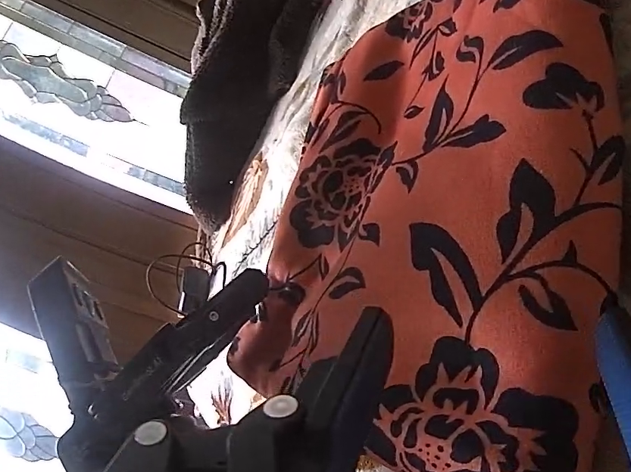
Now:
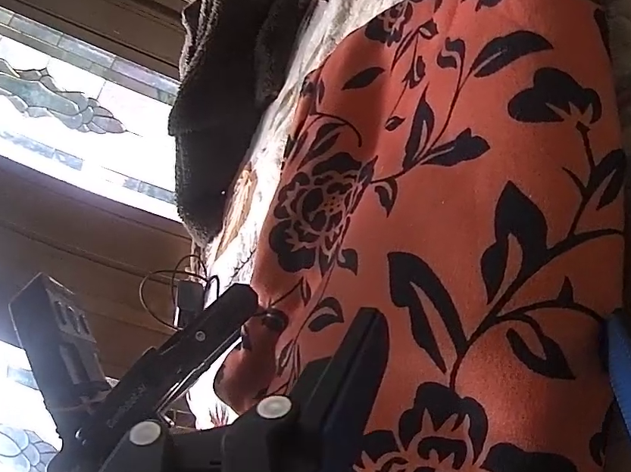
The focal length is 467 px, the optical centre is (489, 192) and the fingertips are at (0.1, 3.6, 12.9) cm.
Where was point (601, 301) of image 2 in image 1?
[602, 263]
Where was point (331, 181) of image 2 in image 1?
[351, 165]
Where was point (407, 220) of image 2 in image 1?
[427, 195]
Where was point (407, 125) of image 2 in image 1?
[427, 113]
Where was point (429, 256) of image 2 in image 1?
[448, 224]
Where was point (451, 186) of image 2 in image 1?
[469, 164]
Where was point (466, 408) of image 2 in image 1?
[479, 359]
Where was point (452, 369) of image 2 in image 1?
[468, 323]
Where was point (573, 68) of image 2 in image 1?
[580, 64]
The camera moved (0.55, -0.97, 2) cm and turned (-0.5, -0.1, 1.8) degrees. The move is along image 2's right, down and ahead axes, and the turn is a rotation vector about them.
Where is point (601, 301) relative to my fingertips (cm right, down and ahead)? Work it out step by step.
Same point in image 1: (602, 263)
Lens distortion: small
With the camera's turn undone = (602, 263) rotated by (0.5, 0.1, -1.8) degrees = (605, 255)
Shift in y = 255 - 301 = -46 px
Pixels from centre = 255 - 192 = 63 px
Depth = (focal length · move down - pixels from centre · move ahead) / shift = (467 · (-0.97) - 63 · 2) / (-46) = (-452.99 - 126) / (-46) = -578.99 / (-46) = 12.6 cm
Right of the camera ≈ 3.1 cm
Down from the camera ≈ 3.1 cm
From the fingertips = (right, down, depth) - fingertips = (3.1, 3.1, 12.6) - (0.1, 3.6, 12.9) = (3.0, -0.5, -0.3) cm
Would the fingertips close on that exact spot? maybe
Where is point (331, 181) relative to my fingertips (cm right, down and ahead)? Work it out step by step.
Same point in image 1: (351, 165)
Lens distortion: too large to triangulate
Depth by eye ≈ 23.9 cm
Right of the camera ≈ -8.5 cm
Down from the camera ≈ -0.6 cm
From the fingertips = (right, down, depth) - fingertips = (-8.5, -0.6, 23.9) - (0.1, 3.6, 12.9) = (-8.6, -4.2, 11.0) cm
Would the fingertips close on that exact spot? no
